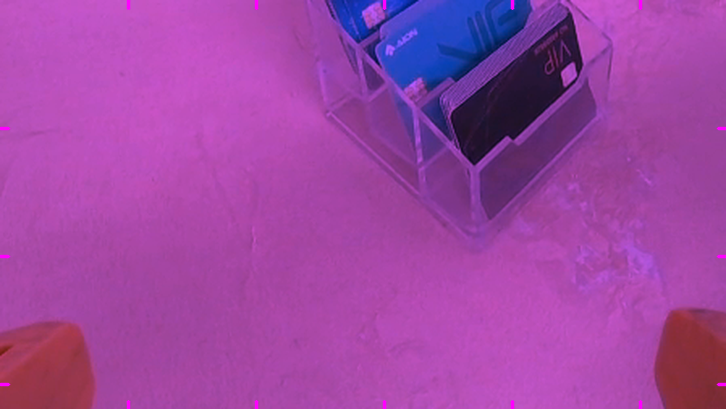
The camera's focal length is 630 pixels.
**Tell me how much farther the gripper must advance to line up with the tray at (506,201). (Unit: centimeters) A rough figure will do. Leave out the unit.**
16

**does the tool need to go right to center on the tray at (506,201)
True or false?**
True.

